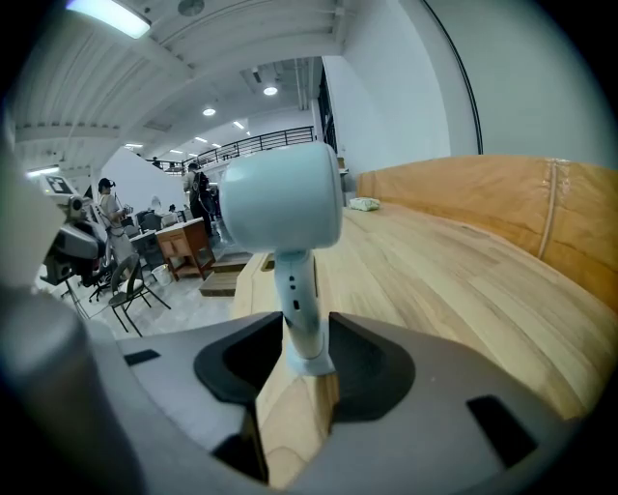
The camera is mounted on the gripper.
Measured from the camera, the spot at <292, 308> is 9 cm away.
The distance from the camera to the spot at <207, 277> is 175 cm.
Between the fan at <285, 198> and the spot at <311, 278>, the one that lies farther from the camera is the spot at <311, 278>.
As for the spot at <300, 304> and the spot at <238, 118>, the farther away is the spot at <238, 118>.
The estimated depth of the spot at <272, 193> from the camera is 7 cm.
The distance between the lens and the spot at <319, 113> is 435 cm.
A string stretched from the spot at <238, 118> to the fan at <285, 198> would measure 696 cm.
